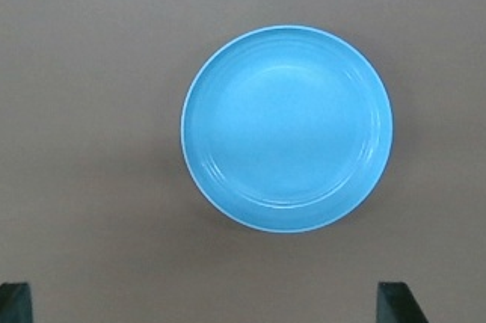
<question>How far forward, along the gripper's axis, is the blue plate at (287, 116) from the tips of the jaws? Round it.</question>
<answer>0.40 m.</answer>
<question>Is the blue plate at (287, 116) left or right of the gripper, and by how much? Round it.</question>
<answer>Right: 0.05 m.</answer>
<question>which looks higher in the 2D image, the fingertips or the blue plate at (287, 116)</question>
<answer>The blue plate at (287, 116).</answer>
